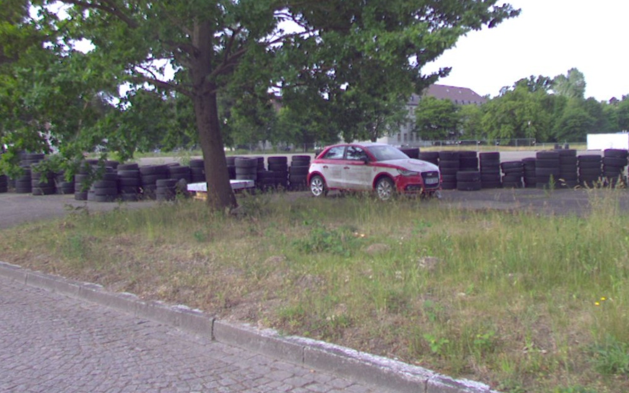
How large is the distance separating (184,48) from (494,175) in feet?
35.6

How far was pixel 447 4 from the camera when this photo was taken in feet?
31.4

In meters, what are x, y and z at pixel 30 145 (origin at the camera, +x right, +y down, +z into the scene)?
(-6.01, -1.06, 13.10)

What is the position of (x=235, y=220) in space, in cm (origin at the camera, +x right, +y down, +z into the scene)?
(-129, 38, 1031)

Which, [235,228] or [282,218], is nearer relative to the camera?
[235,228]

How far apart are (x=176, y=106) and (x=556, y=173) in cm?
1043

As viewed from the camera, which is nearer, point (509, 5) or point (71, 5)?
point (509, 5)

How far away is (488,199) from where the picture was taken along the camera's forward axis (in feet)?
51.5

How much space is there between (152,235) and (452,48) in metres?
4.66

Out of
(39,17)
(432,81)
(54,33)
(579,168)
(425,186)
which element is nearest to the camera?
(432,81)

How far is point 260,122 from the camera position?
50.2 ft

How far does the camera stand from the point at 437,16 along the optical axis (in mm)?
9820

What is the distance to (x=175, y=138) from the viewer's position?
14.4 metres

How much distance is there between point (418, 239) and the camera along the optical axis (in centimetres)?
797

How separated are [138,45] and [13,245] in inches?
131

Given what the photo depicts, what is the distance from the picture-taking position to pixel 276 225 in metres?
9.78

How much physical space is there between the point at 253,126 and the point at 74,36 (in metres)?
4.86

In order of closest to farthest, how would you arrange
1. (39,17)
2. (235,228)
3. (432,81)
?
(235,228)
(432,81)
(39,17)

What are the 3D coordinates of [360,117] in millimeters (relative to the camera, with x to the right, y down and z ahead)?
(1031, -1707, 13536)

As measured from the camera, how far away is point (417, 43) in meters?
7.70

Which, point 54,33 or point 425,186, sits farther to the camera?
point 425,186

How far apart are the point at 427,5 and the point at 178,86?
5.57m

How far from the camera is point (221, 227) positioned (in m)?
9.16
